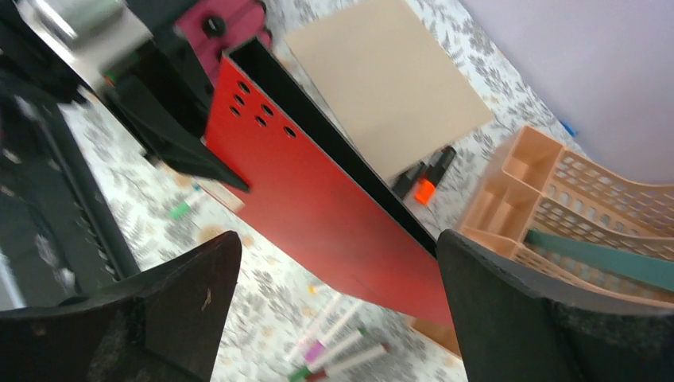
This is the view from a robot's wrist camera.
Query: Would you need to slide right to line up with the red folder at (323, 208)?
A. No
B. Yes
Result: A
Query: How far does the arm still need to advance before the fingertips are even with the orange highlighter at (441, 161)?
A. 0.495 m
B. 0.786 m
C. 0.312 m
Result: C
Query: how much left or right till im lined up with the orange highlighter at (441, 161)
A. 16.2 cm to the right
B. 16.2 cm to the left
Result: A
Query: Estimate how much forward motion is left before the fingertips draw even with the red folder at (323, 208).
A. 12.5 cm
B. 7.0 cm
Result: B
